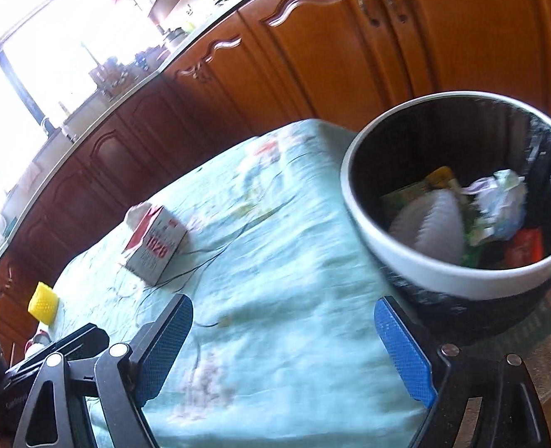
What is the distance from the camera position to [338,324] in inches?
5.35

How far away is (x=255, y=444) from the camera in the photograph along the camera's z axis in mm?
103

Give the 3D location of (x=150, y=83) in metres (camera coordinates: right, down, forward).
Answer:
(-0.732, -0.823, 1.210)

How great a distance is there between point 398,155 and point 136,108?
4.826 feet

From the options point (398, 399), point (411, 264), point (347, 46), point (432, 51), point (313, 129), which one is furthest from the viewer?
point (347, 46)

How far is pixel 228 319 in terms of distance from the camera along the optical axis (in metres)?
0.180

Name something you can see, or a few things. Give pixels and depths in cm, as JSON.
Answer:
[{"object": "white-rimmed bin", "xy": [435, 261], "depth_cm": 10.7}, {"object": "carton", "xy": [155, 244], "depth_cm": 26.5}, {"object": "crumpled wrapper", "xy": [501, 204], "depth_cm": 13.2}]

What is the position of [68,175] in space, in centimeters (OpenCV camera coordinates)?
(-114.4, -27.1, 105.9)

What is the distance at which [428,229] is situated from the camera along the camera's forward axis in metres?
0.156

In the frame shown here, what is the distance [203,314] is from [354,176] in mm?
163

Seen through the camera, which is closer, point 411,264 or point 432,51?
point 411,264

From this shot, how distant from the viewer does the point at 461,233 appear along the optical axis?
0.533 ft

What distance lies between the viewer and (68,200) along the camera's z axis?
109.0 centimetres

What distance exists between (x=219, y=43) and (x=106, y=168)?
0.924 m

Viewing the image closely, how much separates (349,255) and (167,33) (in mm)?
1817

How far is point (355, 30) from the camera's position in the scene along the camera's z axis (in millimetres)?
475

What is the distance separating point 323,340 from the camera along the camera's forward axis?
13.4 centimetres

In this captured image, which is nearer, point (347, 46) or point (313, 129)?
point (313, 129)
